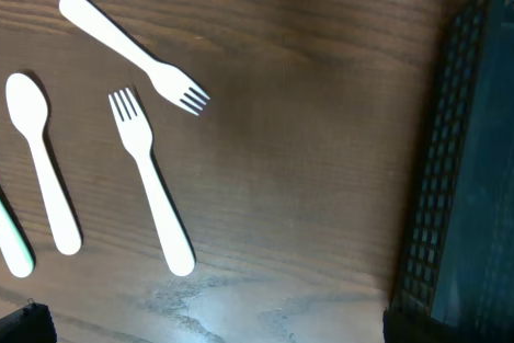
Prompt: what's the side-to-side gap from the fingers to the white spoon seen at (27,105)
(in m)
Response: My estimate is 0.16 m left.

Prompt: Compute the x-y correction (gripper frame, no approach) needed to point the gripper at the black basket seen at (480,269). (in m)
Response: The gripper should go 0.21 m right and 0.10 m down.

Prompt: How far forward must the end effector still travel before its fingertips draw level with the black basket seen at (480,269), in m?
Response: Looks like 0.15 m.

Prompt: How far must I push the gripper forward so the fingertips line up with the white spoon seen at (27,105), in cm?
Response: Something like 24 cm.

